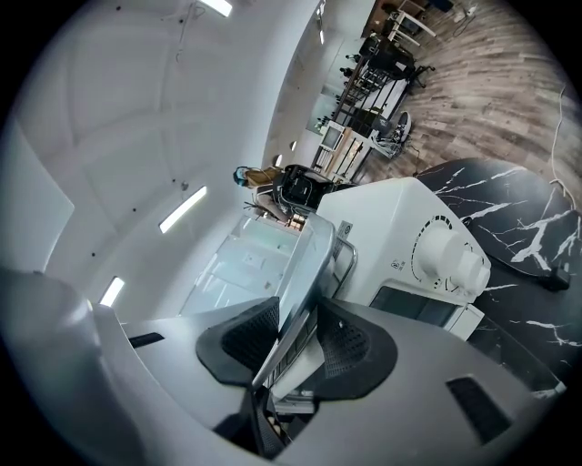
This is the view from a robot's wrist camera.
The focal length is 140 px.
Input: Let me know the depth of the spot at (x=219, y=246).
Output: 313.5 centimeters
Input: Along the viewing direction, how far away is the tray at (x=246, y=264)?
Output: 306.1 centimeters
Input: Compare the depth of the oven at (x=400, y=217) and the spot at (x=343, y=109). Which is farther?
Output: The spot at (x=343, y=109)
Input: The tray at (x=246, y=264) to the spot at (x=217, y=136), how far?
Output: 311.6 centimeters
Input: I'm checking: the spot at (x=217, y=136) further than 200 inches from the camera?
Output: No
